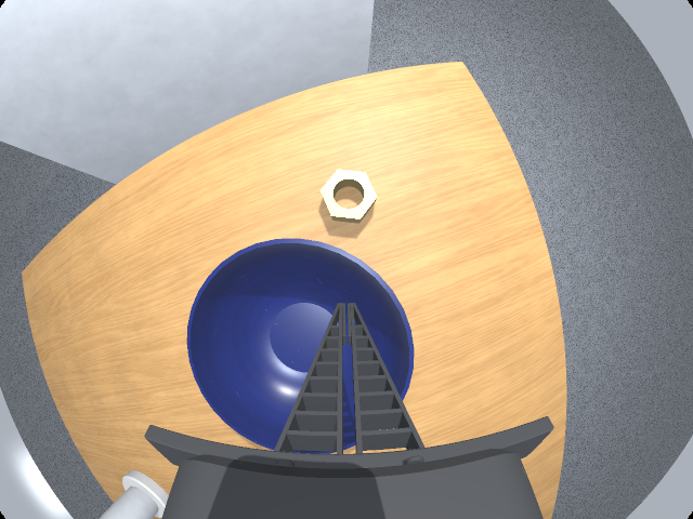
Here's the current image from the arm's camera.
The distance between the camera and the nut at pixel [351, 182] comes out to 209 mm.
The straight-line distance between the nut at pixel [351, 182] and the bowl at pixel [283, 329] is 134 mm.
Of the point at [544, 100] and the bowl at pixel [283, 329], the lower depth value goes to the bowl at pixel [283, 329].
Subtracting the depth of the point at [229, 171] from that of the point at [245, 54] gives 172 mm.
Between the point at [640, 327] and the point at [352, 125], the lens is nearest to the point at [352, 125].
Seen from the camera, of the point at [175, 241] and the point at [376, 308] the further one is the point at [175, 241].
